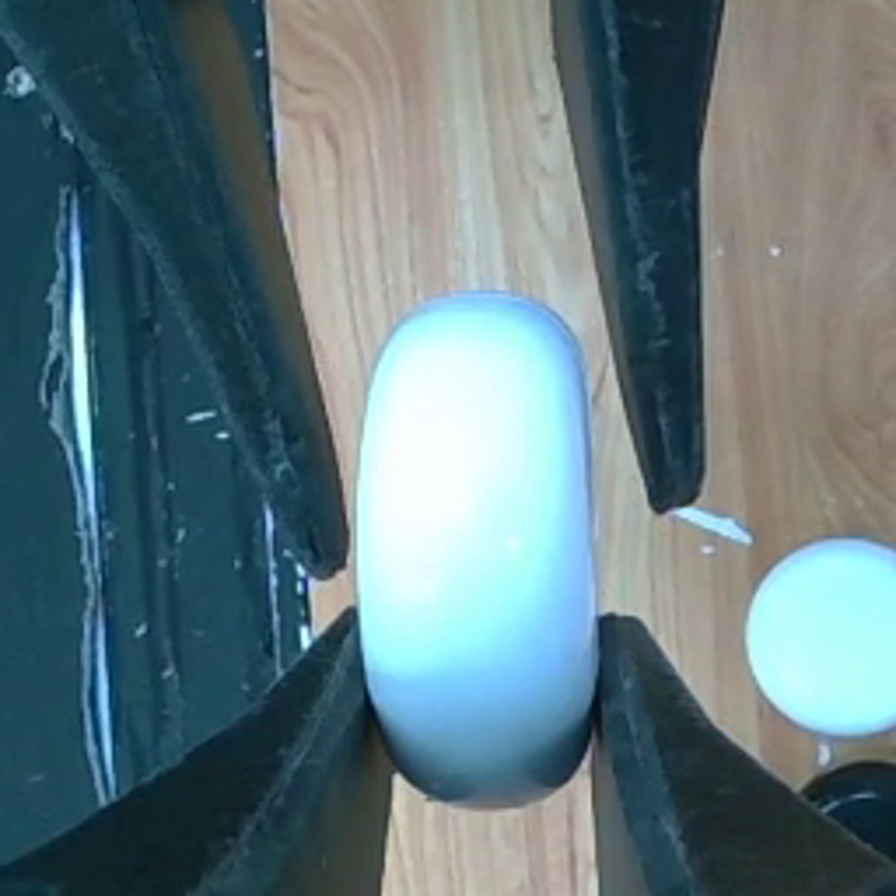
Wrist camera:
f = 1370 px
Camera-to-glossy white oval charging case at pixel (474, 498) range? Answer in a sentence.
It's 112 mm away.
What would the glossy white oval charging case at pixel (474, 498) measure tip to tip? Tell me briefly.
Probably 45 mm.
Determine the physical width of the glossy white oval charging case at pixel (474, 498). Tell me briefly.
roughly 20 mm
